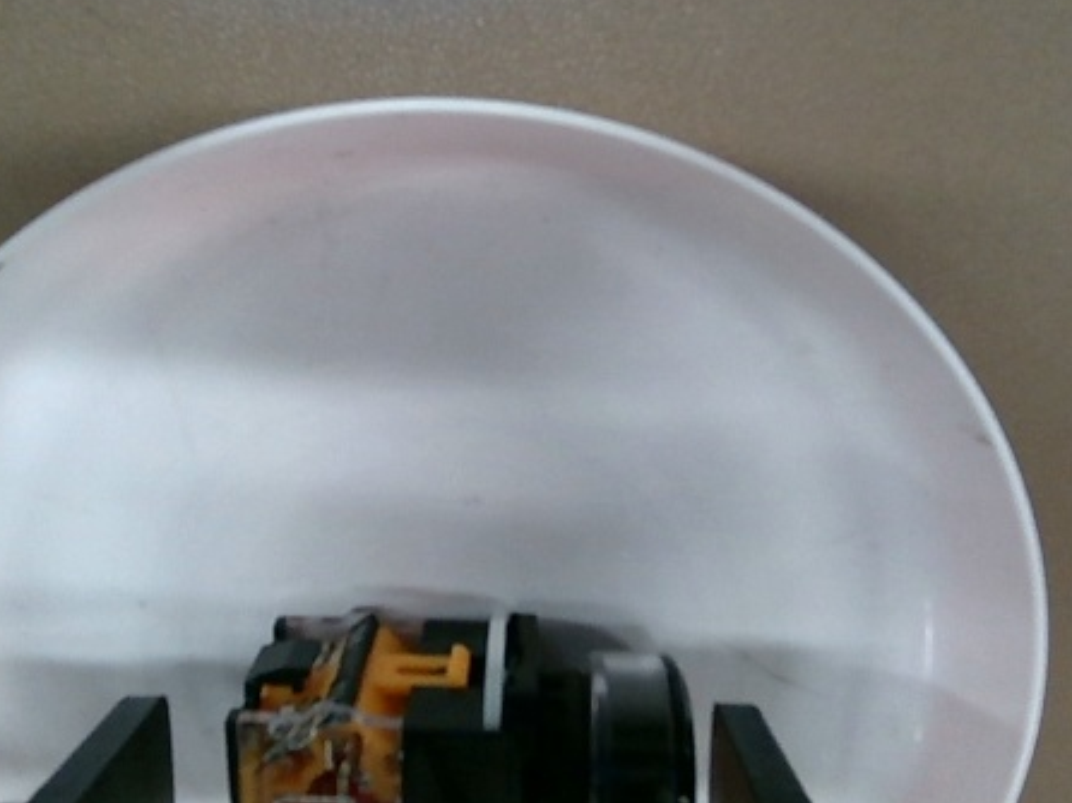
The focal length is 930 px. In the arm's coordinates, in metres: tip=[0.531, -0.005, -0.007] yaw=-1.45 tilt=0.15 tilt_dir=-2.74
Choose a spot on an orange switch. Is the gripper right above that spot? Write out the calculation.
Orange switch: at (460, 758)
Spot straight below the gripper: (449, 727)
Offset right in the picture ~ 0.002 m
Offset up in the picture ~ 0.015 m (measured in the arm's xy plane; from this camera angle, the point appears below the landing spot)
Picture right, in the arm's axes = (cos(yaw), sin(yaw)) = (cos(-1.45), sin(-1.45)) = (0.121, -0.993)
Picture up, in the arm's axes = (-sin(yaw), cos(yaw)) = (0.993, 0.121)
Move = offset right * picture right + offset up * picture up = 0.002 * (0.121, -0.993) + 0.015 * (0.993, 0.121) = (0.015, 0.000) m
New position = tip + move = (0.531, -0.005) + (0.015, 0.000) = (0.546, -0.005) m
Length of the move = sqrt(0.015**2 + 0.000**2) = 0.015 m
Lined up (within 0.02 m)? 0.015 < 0.02, so yes
